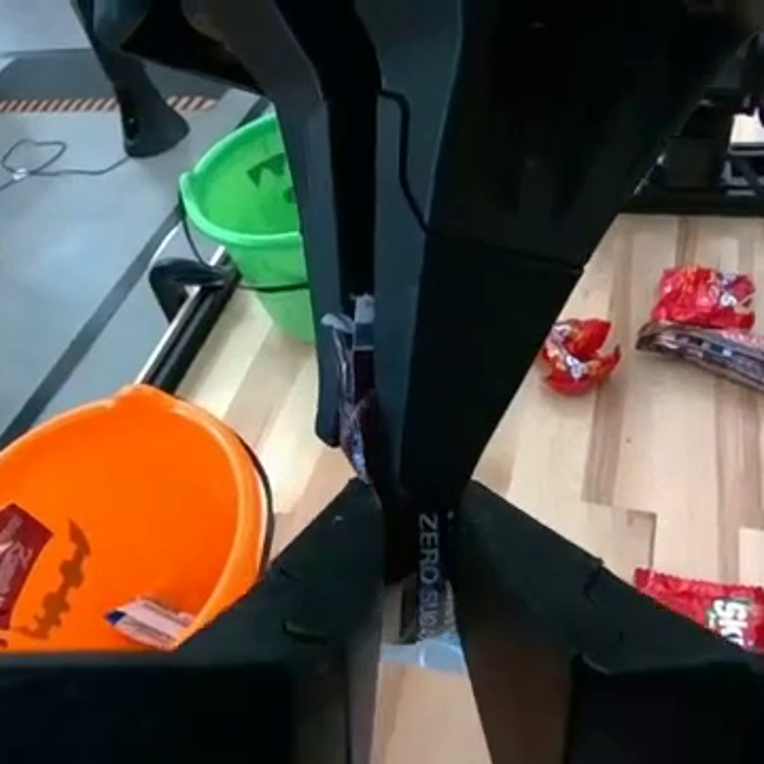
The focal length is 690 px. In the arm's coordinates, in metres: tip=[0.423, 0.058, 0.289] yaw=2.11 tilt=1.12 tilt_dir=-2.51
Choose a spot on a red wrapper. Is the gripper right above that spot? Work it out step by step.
Red wrapper: pixel (703, 296)
Spot straight below the gripper: (417, 508)
Offset right in the picture ~ 0.183 m
Offset up in the picture ~ 0.309 m
Picture right, in the arm's axes = (cos(yaw), sin(yaw)) = (cos(2.11), sin(2.11)) = (-0.513, 0.858)
Picture up, in the arm's axes = (-sin(yaw), cos(yaw)) = (-0.858, -0.513)
Move = offset right * picture right + offset up * picture up = 0.183 * (-0.513, 0.858) + 0.309 * (-0.858, -0.513) = (-0.359, -0.002) m
Goal = tip + move = (0.423, 0.058) + (-0.359, -0.002) = (0.064, 0.056) m
Distance to move = sqrt((-0.359)**2 + (-0.002)**2) = 0.359 m
Lined up (within 0.02 m)? 0.359 >= 0.02, so no
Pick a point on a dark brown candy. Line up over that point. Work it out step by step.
Dark brown candy: pixel (752, 359)
Spot straight below the gripper: (417, 508)
Offset right in the picture ~ 0.197 m
Offset up in the picture ~ 0.254 m
Picture right, in the arm's axes = (cos(yaw), sin(yaw)) = (cos(2.11), sin(2.11)) = (-0.513, 0.858)
Picture up, in the arm's axes = (-sin(yaw), cos(yaw)) = (-0.858, -0.513)
Move = offset right * picture right + offset up * picture up = 0.197 * (-0.513, 0.858) + 0.254 * (-0.858, -0.513) = (-0.319, 0.039) m
Goal = tip + move = (0.423, 0.058) + (-0.319, 0.039) = (0.104, 0.097) m
Distance to move = sqrt((-0.319)**2 + 0.039**2) = 0.321 m
Lined up to begin with (within 0.02 m)? 0.321 >= 0.02, so no
